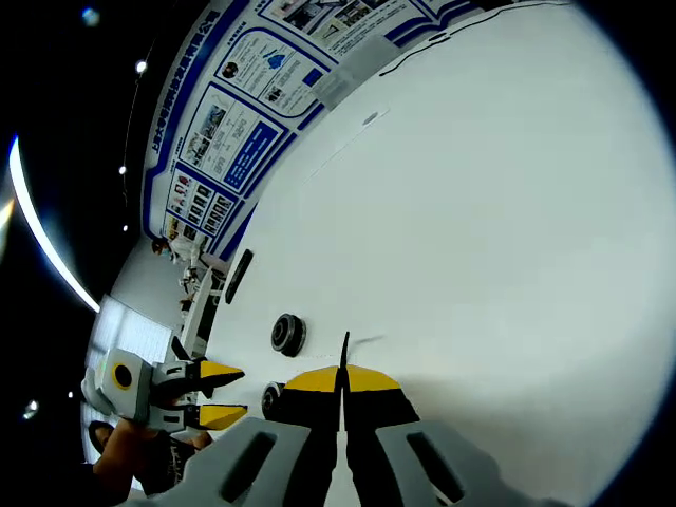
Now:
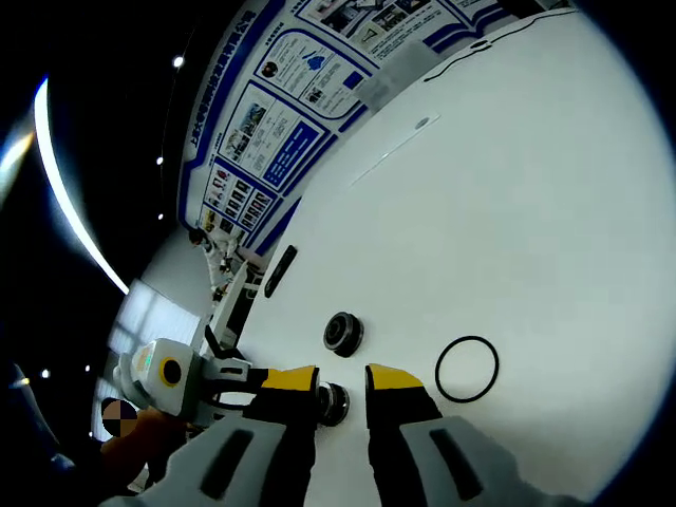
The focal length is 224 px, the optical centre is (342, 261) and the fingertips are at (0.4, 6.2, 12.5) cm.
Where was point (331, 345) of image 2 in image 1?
[276, 346]
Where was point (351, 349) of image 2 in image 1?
[295, 349]
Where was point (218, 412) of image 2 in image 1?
[166, 414]
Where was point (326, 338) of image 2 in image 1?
[273, 339]
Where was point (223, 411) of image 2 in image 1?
[171, 412]
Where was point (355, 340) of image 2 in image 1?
[298, 340]
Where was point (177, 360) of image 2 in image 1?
[127, 365]
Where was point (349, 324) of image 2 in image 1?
[291, 325]
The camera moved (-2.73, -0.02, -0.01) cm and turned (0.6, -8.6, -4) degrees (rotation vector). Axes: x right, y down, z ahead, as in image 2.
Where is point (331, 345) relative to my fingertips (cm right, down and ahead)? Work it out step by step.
In image 1: (276, 346)
Lens distortion: too large to triangulate
Depth by eye ≈ 20.5 cm
Right of the camera ≈ -1.1 cm
Down from the camera ≈ 8.1 cm
Offset = (right, down, depth) - fingertips = (-1.1, 8.1, 20.5) - (0.4, 6.2, 12.5) = (-1.5, 1.9, 8.0) cm
Between the fingers? no
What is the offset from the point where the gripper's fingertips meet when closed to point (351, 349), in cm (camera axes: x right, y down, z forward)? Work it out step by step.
In image 1: (295, 349)
Lens distortion: too large to triangulate
Depth by eye ≈ 20.1 cm
Right of the camera ≈ 0.8 cm
Down from the camera ≈ 8.3 cm
Offset = (right, down, depth) - fingertips = (0.8, 8.3, 20.1) - (0.4, 6.2, 12.5) = (0.4, 2.1, 7.6) cm
Between the fingers? no
